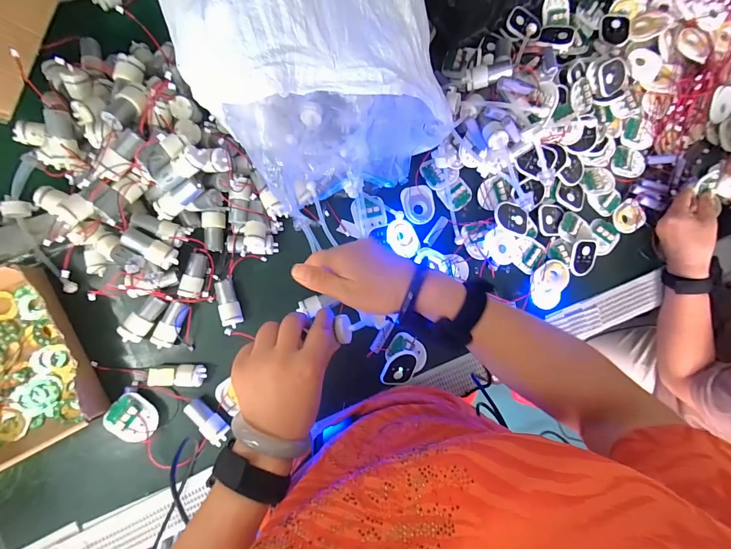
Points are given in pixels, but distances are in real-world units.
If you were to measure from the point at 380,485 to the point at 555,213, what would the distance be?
50.7 cm

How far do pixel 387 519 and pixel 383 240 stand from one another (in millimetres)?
355

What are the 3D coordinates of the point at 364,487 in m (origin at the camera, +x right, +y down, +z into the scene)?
(-0.001, 0.141, 0.231)

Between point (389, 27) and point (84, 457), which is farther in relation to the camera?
point (84, 457)

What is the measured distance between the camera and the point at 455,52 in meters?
0.540

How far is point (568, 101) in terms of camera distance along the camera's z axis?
530mm

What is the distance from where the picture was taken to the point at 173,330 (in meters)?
0.459

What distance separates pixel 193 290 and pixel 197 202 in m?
0.117

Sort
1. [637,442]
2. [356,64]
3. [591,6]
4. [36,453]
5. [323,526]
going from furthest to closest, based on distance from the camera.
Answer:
[591,6]
[36,453]
[356,64]
[637,442]
[323,526]

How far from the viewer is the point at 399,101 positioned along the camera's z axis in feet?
1.496

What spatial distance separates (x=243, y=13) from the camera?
1.041ft

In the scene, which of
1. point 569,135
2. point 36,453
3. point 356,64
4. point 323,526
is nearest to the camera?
point 323,526

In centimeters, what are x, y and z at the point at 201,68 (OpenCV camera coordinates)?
(-16.8, -21.1, 35.9)

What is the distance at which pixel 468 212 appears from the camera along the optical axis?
550 mm

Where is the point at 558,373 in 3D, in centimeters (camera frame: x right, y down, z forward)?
(17.1, 8.8, 30.9)

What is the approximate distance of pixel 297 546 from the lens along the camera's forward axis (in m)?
0.203

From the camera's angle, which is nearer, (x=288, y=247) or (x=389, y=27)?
(x=389, y=27)

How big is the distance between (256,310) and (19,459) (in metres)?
0.318

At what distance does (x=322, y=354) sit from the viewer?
320 mm

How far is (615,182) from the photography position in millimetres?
581

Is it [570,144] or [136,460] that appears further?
[570,144]

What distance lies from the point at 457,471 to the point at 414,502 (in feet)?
0.107

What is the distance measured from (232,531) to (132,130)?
435 mm
